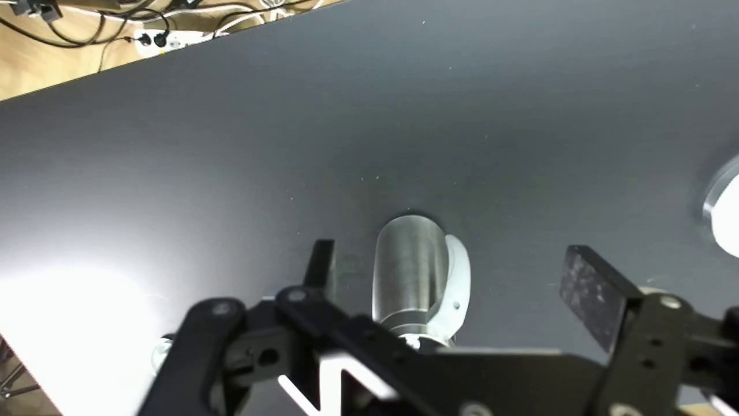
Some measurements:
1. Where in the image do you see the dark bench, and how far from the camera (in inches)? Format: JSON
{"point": [231, 144], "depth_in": 21.5}
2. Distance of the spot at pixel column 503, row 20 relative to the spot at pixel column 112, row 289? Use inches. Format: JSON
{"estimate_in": 26.3}
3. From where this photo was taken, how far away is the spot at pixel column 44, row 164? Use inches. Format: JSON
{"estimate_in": 22.6}
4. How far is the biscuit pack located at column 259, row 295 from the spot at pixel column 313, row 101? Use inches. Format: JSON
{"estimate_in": null}
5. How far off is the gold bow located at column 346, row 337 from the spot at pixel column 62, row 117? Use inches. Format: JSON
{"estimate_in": null}
